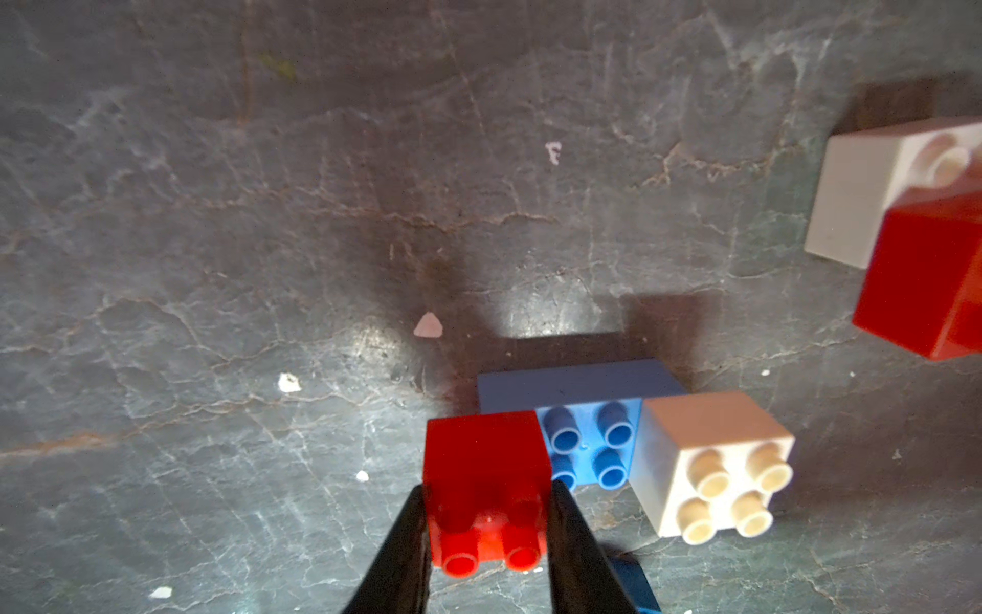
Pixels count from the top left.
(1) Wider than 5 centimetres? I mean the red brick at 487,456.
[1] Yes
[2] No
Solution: 2
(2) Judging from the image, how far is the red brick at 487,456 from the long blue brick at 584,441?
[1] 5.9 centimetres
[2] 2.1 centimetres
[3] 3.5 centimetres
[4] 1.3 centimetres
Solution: 3
